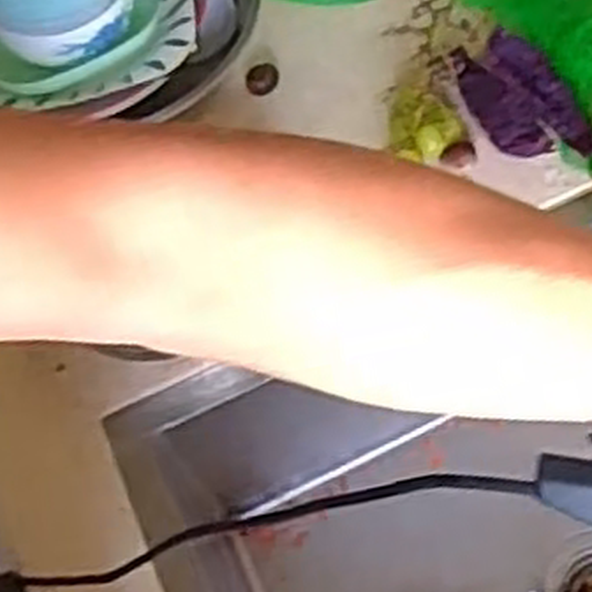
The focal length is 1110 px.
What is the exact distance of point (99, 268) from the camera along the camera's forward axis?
34.5cm

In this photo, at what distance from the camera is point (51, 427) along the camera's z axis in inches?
29.86

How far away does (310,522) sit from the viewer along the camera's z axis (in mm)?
901

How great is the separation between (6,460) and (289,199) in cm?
47.5

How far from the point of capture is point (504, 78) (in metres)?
0.797

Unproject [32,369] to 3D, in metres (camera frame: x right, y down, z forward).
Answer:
(-0.171, 0.046, 0.768)

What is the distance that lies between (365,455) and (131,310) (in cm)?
59.3

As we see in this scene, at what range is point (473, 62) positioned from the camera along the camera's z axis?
0.784 m

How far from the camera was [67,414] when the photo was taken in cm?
75.9

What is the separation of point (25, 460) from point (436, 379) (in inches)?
17.93

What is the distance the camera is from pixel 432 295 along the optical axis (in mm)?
348

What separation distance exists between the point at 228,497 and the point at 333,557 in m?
0.100

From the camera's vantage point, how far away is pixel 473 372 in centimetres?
36.8

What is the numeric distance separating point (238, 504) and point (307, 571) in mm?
78

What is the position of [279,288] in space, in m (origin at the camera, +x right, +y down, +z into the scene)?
(-0.005, -0.003, 0.356)

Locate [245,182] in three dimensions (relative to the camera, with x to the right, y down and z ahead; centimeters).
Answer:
(-1.5, -3.6, 34.8)

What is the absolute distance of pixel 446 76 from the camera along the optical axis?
0.783 metres
